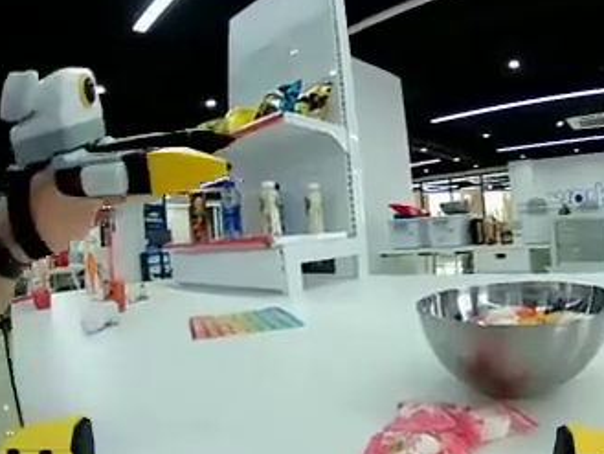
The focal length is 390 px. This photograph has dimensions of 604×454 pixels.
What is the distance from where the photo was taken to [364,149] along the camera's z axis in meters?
3.277

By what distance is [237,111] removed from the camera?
55.42 inches

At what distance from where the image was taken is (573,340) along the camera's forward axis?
22.8 cm

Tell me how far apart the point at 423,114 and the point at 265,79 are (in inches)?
171.90

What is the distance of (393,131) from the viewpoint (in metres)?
3.682

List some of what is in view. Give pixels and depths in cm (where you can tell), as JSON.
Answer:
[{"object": "tall white display shelf", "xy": [289, 149], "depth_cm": 140.5}, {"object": "flat rainbow-coloured sheet", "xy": [245, 324]}]

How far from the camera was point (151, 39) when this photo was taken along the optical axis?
3187 mm

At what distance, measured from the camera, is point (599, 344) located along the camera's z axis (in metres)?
0.240

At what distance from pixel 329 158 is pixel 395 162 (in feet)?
7.945

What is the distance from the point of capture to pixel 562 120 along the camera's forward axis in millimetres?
5125

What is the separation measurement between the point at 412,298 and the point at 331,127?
66.6 centimetres

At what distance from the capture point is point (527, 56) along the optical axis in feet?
11.843

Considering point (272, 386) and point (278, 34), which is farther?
point (278, 34)

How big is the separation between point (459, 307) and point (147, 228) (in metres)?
9.042

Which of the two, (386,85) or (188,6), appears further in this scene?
(386,85)

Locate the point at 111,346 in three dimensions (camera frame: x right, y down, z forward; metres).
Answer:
(-0.340, 0.207, 0.603)

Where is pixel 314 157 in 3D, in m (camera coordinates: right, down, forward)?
(0.046, -0.255, 1.399)

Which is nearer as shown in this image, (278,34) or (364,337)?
(364,337)
